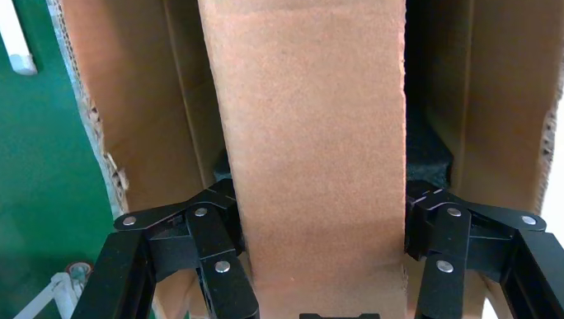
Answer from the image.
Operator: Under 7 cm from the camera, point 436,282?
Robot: no
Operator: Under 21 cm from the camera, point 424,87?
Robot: no
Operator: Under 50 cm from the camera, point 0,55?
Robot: no
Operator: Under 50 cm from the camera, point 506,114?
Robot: yes
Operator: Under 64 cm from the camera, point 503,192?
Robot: yes
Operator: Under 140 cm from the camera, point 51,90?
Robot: yes
